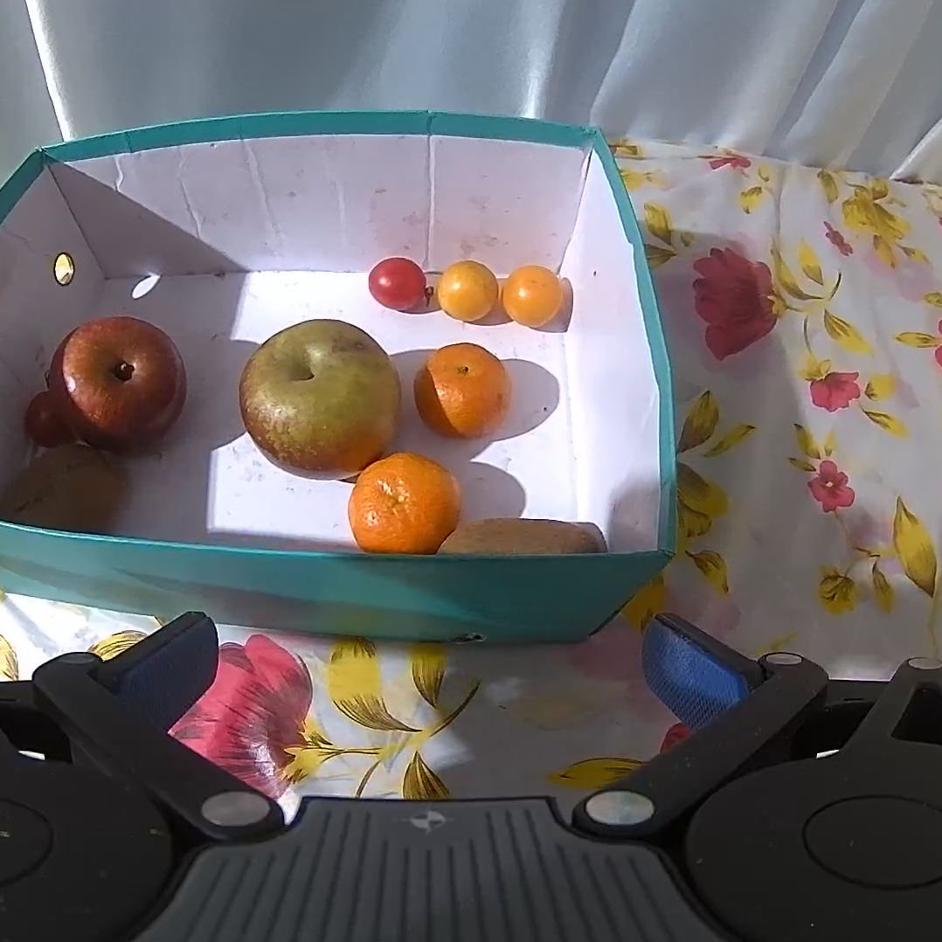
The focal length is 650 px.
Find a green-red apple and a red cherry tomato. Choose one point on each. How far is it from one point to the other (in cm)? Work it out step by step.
Green-red apple: pixel (320, 396), depth ≈ 25.3 cm
Red cherry tomato: pixel (398, 281), depth ≈ 32.9 cm
Gap in the image plane ≈ 7.2 cm
Depth gap = 32.9 − 25.3 = 7.6 cm
Straight-line distance = √(gap in the image plane² + depth gap²) = √(7.2² + 7.6²) = 10.5 cm
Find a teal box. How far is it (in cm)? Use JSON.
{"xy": [280, 571], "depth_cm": 18.5}
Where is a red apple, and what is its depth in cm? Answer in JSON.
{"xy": [120, 380], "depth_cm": 26.8}
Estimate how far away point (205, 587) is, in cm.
20.7
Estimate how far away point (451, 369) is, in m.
0.286
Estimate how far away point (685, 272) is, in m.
0.359
